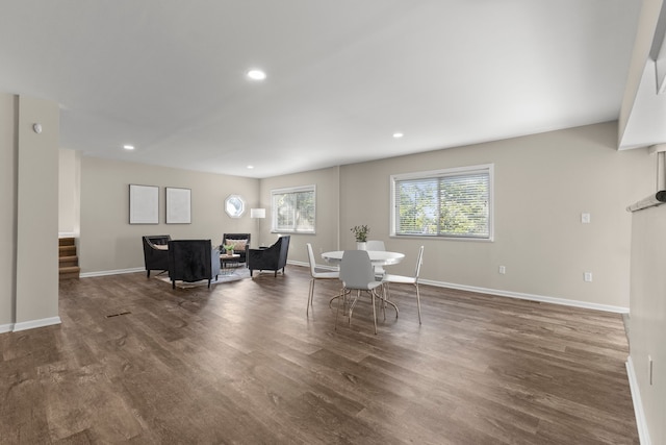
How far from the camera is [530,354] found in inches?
103

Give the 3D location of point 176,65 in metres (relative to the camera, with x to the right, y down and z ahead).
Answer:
(-1.33, -1.34, 2.55)

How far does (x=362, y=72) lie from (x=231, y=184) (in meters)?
6.66

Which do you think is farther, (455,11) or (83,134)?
(83,134)

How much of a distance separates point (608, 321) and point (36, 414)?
5259mm

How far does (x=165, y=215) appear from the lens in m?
7.24

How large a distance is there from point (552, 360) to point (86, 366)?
12.5 ft

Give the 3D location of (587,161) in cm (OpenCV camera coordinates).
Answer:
(340, -82, 400)

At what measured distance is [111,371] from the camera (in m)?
2.29

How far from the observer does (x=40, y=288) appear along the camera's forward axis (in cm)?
331

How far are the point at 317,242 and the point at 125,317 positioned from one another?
4.54 metres

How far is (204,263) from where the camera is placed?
5.20 m

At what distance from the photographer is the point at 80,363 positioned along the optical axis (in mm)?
2439

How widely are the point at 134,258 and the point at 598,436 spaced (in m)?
7.90

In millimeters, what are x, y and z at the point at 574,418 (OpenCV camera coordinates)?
(1437, 1162, 1776)

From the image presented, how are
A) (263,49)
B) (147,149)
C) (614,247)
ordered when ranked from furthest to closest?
(147,149), (614,247), (263,49)

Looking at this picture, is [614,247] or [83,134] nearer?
[614,247]

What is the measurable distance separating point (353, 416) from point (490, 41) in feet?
8.90

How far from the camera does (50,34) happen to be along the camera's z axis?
2.14m

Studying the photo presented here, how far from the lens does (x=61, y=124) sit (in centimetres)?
418

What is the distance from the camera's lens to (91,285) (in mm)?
5391

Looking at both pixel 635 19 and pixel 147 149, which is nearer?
pixel 635 19

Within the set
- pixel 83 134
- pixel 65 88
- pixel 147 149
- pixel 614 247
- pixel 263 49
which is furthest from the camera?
pixel 147 149
